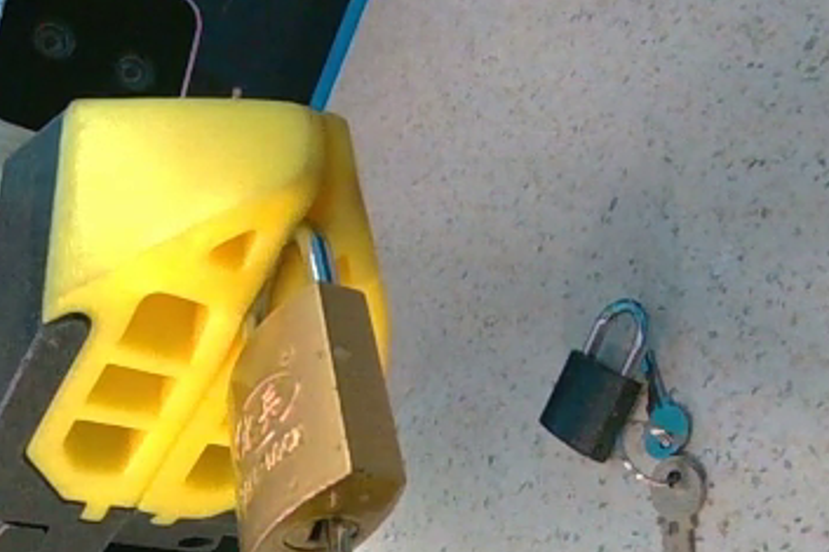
Moving the dark padlock @ (592, 395) over to the brass padlock @ (318, 452) requires a horizontal shift in the frame to the left.
the key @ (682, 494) is the destination; in depth from the camera, the brass padlock @ (318, 452) goes farther
To place the key at the brass padlock @ (318, 452), the robot would have to move it horizontally to the left in the image.
toward the brass padlock @ (318, 452), the camera-relative depth direction for the dark padlock @ (592, 395): closer
Vertical direction of the dark padlock @ (592, 395) from the key in the frame: up
